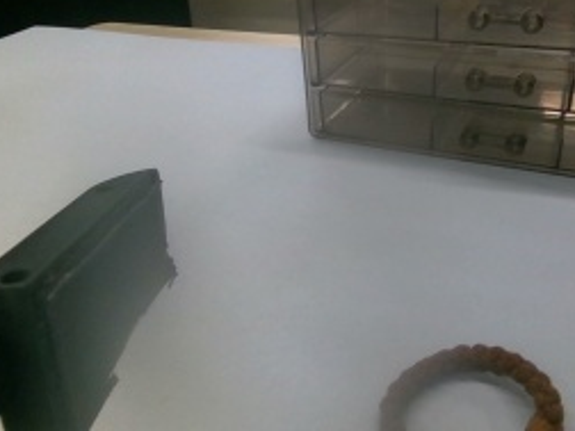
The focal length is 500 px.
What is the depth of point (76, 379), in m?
0.06
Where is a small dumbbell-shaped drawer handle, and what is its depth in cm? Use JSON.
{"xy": [528, 19], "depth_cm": 23.7}
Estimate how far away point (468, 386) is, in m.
0.17
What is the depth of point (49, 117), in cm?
38.3
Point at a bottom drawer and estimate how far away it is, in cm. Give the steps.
Position in the image: (571, 144)
Edge pixels: (513, 164), (519, 109)
Size in the image = √((519 − 513)² + (164 − 109)²) = 55 px
True size ≈ 3.1 cm
Distance = focal length × true size ÷ size in the image = 500 × 3.1 ÷ 55 = 28.2 cm
